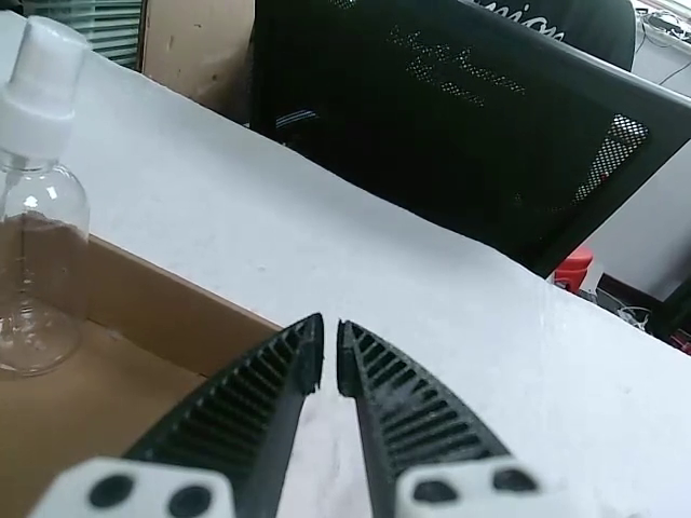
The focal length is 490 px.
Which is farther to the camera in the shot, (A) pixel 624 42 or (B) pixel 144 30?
(B) pixel 144 30

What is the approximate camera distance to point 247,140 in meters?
0.438

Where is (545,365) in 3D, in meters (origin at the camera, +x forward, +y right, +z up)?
(0.332, 0.129, -0.072)

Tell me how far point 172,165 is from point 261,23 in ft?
0.771

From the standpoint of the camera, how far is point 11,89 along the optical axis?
156 mm

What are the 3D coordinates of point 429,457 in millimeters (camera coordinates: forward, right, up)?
(83, 12, -34)

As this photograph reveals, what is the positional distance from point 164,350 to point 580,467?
0.758 ft

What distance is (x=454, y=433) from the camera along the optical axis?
8.9 cm

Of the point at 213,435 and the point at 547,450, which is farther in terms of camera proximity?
the point at 547,450

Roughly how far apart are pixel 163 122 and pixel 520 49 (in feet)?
0.960

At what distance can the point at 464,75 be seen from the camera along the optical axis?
421mm

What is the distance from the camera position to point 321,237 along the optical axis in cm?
36.4

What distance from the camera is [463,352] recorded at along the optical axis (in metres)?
0.316

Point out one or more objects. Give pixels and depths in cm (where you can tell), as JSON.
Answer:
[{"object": "black mesh chair", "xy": [454, 119]}, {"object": "brown board", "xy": [194, 49], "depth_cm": 92.9}]

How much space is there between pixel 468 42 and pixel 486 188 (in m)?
0.167

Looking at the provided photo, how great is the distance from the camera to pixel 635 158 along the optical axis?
0.405 meters

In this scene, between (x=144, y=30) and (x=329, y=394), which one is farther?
(x=144, y=30)

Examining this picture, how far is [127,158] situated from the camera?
14.15 inches
